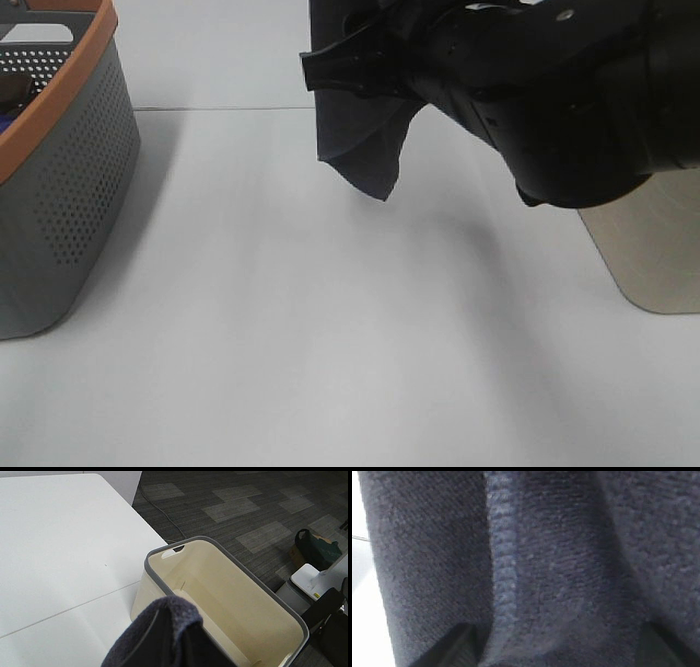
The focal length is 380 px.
how much distance between gripper fingers and the towel near (x=557, y=533)
(A) 7 cm (B) 4 cm
(B)

